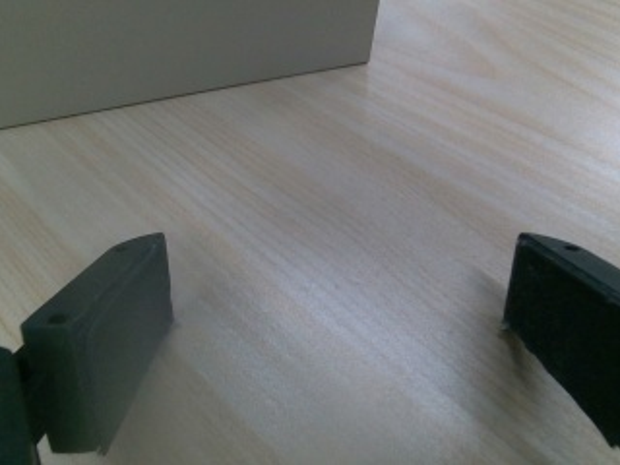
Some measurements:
Q1. What is the direct line distance between the table @ (357, 194) and the spot at (479, 299)? Use inches. Reply in plain English.
A1. It's about 1.8 in.

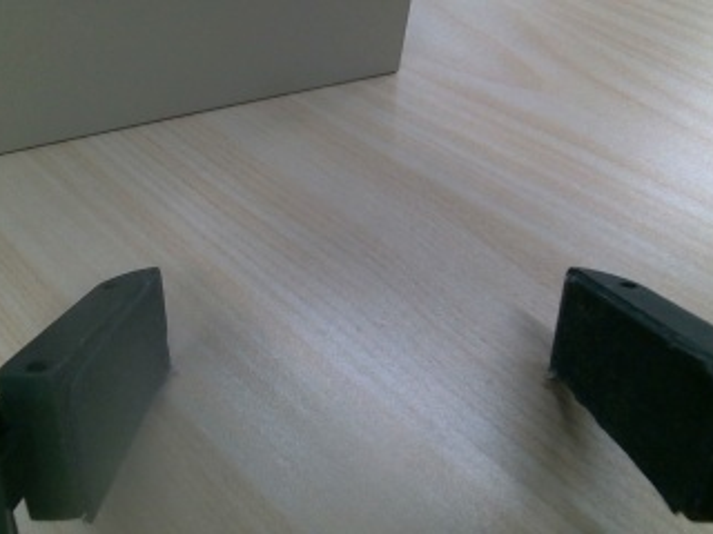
Q2. What is the direct line distance between the spot at (194, 225) and the grey rack plate @ (148, 56)? Use inches. Reply in plain English.
A2. It's about 2.0 in.

